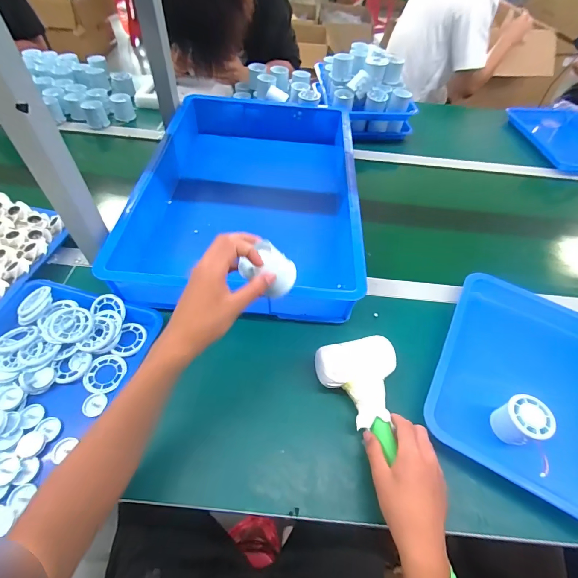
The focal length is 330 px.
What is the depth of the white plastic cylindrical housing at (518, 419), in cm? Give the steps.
Edge pixels: (489, 419), (555, 419)
Physical span ≈ 9.1 cm
Span in pixels = 555 - 489 = 66 px
Depth = focal length × physical span / span in pixels = 330 × 9.1 / 66 = 45.5 cm
